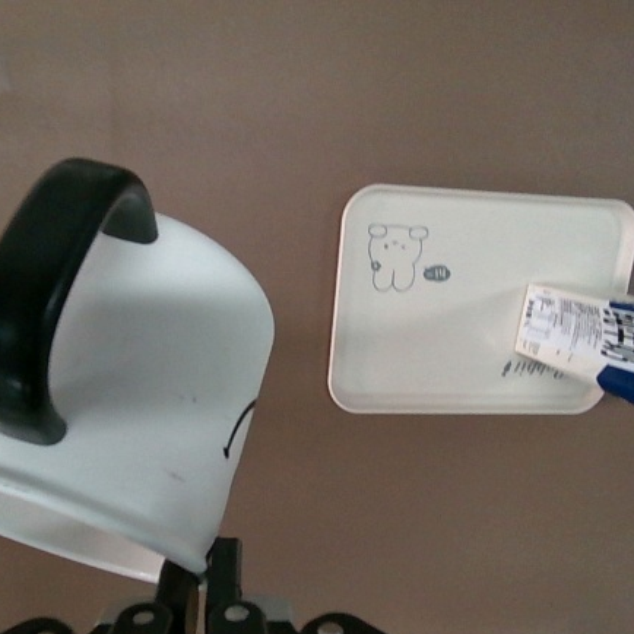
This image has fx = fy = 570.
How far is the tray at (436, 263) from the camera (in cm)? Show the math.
Real size ≈ 21.8 cm
Edge pixels: (476, 412), (490, 193)
Apparent size = √((490 - 476)² + (412 - 193)²) = 219 px
Depth = focal length × real size / apparent size = 570 × 21.8 / 219 = 56.7 cm
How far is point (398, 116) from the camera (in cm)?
50.9
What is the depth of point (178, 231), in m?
0.165
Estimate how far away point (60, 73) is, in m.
0.468
